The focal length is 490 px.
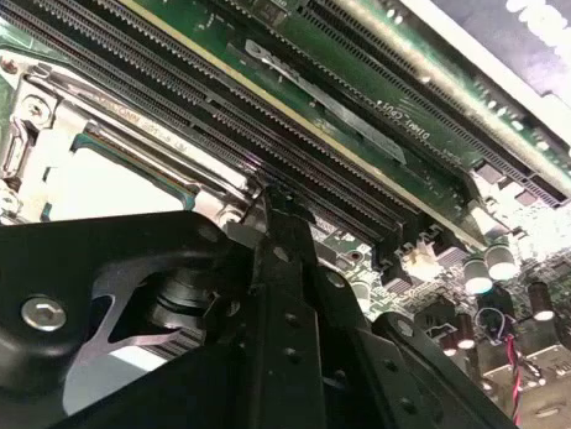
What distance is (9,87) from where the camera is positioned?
5.70 inches

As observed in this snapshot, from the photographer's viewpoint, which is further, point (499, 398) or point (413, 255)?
point (499, 398)

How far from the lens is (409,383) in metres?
0.087

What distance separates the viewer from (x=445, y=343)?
18.6 centimetres

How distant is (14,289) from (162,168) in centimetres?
8.9

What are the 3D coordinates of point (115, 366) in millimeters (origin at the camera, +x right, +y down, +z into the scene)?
(-85, 76, 234)

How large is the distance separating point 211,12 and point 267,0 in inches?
0.62

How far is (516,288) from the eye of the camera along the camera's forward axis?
0.175 m

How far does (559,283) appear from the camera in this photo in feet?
0.563

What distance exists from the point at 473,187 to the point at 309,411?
9.4 cm

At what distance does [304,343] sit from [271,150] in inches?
2.95

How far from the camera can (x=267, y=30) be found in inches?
4.91

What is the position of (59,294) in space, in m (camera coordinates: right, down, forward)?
(-0.035, 0.012, 0.072)

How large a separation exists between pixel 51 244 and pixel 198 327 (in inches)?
1.53

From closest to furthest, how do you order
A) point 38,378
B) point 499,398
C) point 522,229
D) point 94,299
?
point 38,378 < point 94,299 < point 522,229 < point 499,398

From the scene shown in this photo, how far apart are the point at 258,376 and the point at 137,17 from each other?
0.313ft

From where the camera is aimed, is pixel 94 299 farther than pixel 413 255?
No

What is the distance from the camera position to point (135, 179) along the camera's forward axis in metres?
0.153

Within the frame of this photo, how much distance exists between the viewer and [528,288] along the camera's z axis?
0.173m

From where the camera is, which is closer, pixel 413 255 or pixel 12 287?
pixel 12 287

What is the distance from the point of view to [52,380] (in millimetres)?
66

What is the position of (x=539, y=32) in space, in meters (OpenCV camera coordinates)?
(0.025, -0.018, 0.051)

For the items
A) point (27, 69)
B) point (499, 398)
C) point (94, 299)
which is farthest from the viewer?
point (499, 398)
